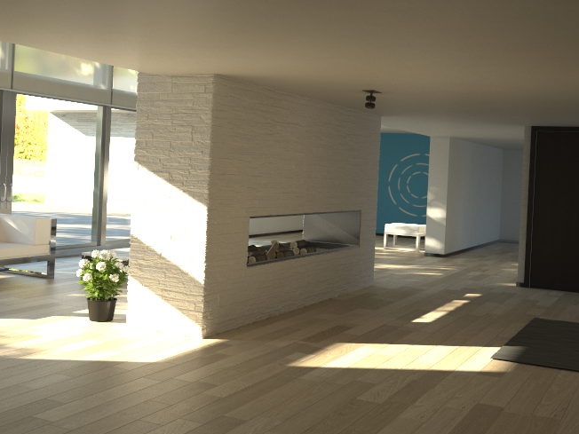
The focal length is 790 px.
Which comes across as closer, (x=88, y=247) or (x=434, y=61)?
(x=434, y=61)

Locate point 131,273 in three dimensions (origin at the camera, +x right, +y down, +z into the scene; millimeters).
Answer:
(-1221, 439, 6082)

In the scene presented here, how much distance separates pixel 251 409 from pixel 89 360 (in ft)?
4.43

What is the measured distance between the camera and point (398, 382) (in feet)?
16.1

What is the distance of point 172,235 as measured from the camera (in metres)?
5.91

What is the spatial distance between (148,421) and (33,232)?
4.74 m

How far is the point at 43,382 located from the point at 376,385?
195 cm

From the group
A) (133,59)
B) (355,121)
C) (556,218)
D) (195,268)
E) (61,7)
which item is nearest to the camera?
(61,7)

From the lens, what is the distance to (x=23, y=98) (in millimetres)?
9482

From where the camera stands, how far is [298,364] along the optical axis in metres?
5.23

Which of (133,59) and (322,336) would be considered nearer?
(133,59)

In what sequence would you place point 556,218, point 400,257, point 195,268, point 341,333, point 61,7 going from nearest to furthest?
point 61,7 < point 195,268 < point 341,333 < point 556,218 < point 400,257

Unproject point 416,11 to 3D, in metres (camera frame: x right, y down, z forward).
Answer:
(0.53, -0.86, 3.30)

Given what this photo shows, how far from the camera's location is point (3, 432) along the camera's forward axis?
142 inches

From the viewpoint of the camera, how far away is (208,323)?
5889mm

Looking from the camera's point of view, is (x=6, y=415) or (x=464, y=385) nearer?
(x=6, y=415)

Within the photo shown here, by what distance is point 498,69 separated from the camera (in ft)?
16.1

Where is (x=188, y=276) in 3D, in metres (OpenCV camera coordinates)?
(-0.75, 0.44, 5.86)

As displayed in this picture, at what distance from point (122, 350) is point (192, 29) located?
2411mm

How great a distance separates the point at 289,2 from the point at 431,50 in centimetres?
131

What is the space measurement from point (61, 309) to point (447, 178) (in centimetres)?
772

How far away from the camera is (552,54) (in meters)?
4.26

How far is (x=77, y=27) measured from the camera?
401 centimetres
